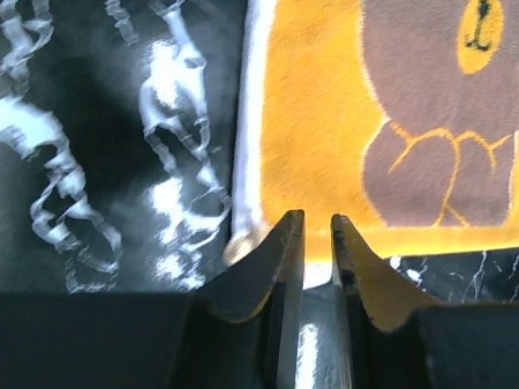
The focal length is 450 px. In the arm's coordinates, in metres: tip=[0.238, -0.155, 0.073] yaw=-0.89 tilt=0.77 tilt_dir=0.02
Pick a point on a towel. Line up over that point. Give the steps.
Towel: pixel (428, 20)
Where the gripper would land: (249, 176)
Offset right in the picture ≈ 0.102 m
Offset up in the picture ≈ 0.068 m
Picture right, in the arm's axes = (cos(yaw), sin(yaw)) = (cos(-0.89), sin(-0.89)) = (0.629, -0.777)
Picture up, in the arm's axes = (-sin(yaw), cos(yaw)) = (0.777, 0.629)
Move = offset right * picture right + offset up * picture up = 0.102 * (0.629, -0.777) + 0.068 * (0.777, 0.629) = (0.117, -0.036) m
New position = tip + move = (0.238, -0.155) + (0.117, -0.036) = (0.355, -0.191) m
Distance to move = sqrt(0.117^2 + (-0.036)^2) = 0.122 m
Lined up before moving (within 0.02 m)? 0.122 >= 0.02, so no
